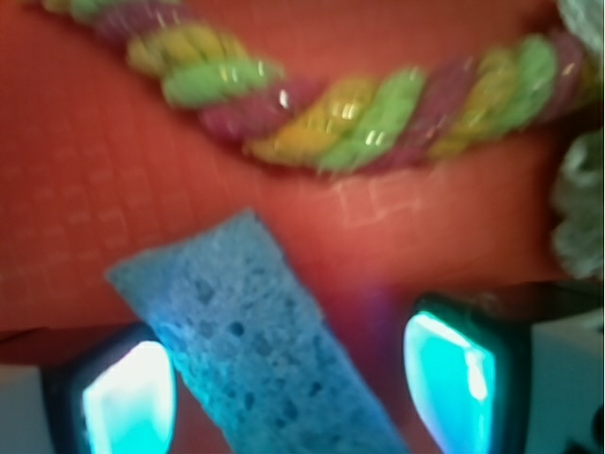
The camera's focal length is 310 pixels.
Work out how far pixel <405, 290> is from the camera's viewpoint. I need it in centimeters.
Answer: 7.1 centimeters
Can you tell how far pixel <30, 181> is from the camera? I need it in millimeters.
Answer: 71 millimeters
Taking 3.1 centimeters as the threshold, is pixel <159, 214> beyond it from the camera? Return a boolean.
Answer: true
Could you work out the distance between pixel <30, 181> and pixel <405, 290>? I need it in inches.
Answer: 3.6 inches
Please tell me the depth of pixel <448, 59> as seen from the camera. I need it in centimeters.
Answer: 7.0 centimeters
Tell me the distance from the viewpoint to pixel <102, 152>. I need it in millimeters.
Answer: 70 millimeters
